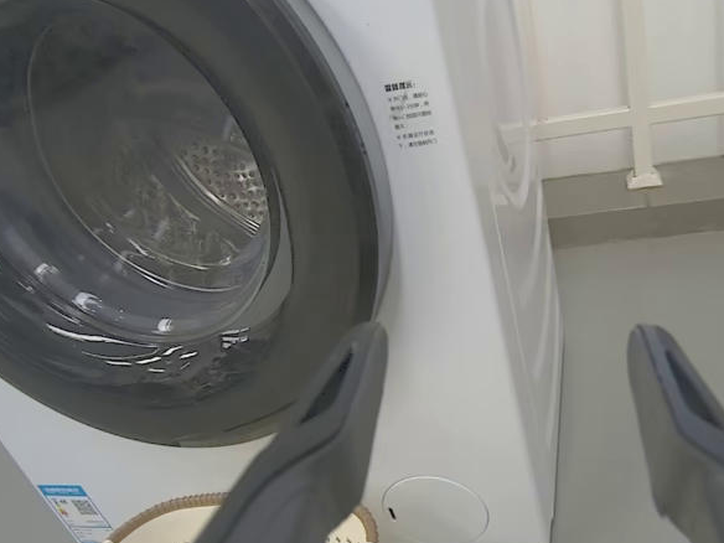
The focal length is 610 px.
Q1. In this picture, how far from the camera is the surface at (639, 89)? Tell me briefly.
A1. It's about 108.5 centimeters away.

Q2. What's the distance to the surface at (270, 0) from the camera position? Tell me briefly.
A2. About 37.1 centimeters from the camera.

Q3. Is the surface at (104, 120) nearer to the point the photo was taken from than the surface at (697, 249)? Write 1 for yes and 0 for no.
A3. 1

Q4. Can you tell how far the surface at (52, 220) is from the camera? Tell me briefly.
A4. 62.4 centimeters from the camera.

